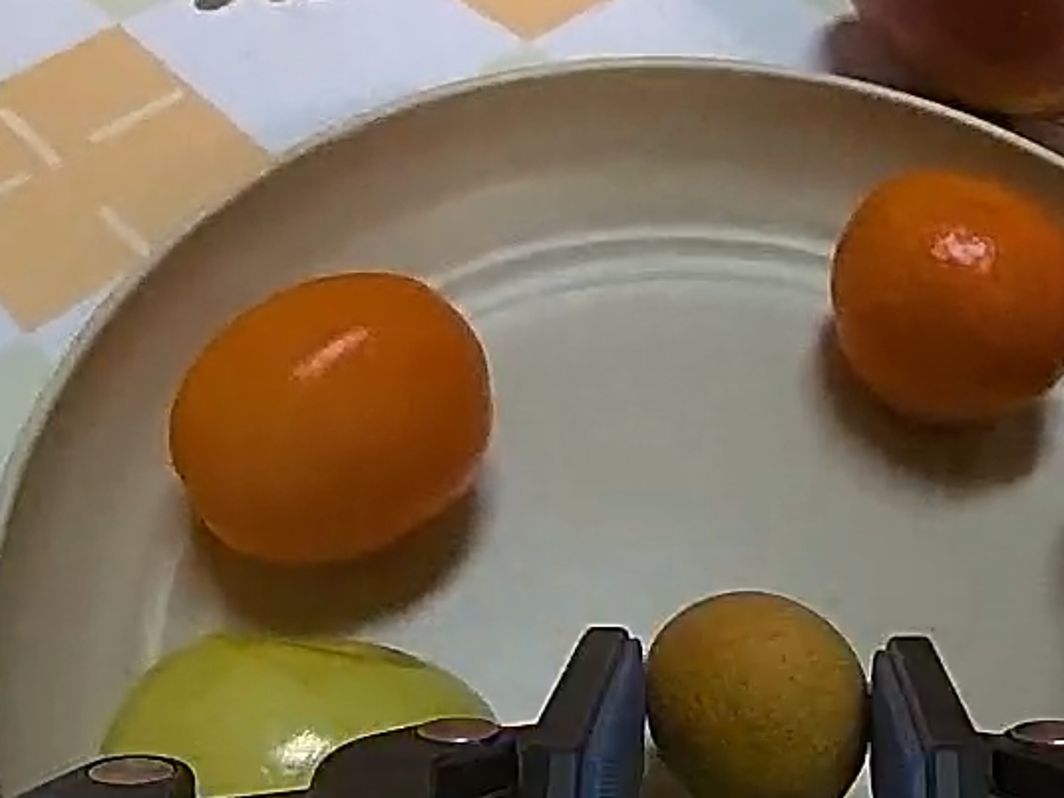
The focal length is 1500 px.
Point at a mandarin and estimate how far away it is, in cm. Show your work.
Position in the image: (331, 420)
Edges: (276, 294), (388, 542)
Apparent span = √((388 - 276)² + (542 - 294)²) = 272 px
Real span ≈ 3.4 cm
Distance from the camera = focal length · real span / apparent span = 1500 · 3.4 / 272 = 18.8 cm
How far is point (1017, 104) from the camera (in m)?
0.265
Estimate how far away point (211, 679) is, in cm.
13.7
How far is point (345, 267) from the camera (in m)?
0.214
